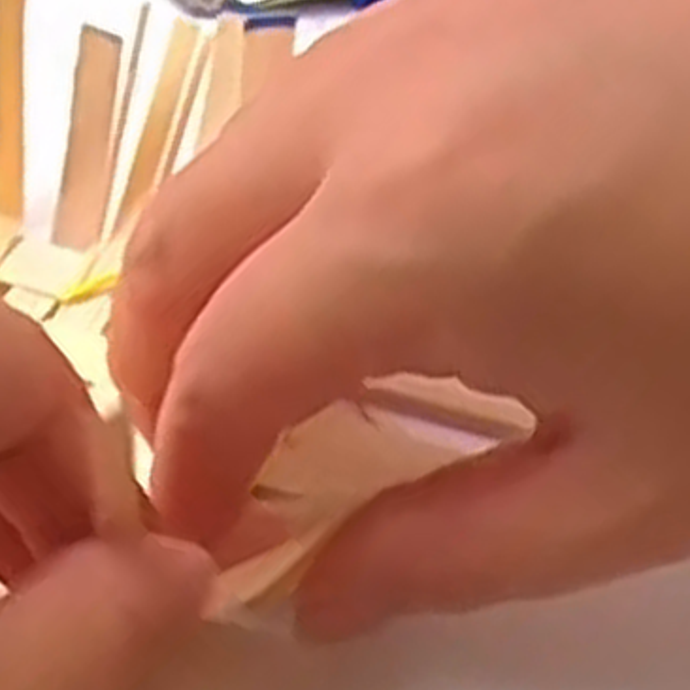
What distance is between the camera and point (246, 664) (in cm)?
21.8

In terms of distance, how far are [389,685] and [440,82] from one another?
9.2cm

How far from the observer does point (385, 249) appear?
6.45 inches

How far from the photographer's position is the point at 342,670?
21.7cm

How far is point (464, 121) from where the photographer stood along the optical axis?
0.16m

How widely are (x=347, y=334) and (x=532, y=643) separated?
6.9 centimetres

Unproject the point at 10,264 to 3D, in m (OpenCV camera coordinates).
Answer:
(-0.061, -0.015, 0.279)

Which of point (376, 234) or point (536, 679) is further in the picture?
point (536, 679)

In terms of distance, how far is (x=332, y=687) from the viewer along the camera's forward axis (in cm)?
21.5

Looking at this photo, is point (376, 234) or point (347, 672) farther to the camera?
point (347, 672)

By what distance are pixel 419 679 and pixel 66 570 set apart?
0.06 m

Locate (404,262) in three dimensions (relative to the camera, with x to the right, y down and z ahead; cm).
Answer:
(0.7, -0.9, 16.3)

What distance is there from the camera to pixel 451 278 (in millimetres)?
162

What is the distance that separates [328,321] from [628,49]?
0.150ft

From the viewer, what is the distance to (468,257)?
16.0 centimetres

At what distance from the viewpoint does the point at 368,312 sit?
0.17 metres

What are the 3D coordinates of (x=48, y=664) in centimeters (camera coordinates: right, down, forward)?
(-3.0, 3.3, 15.7)

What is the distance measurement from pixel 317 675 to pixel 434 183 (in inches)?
3.41

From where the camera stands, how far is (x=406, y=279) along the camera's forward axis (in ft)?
0.54

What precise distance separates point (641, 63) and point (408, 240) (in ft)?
0.11
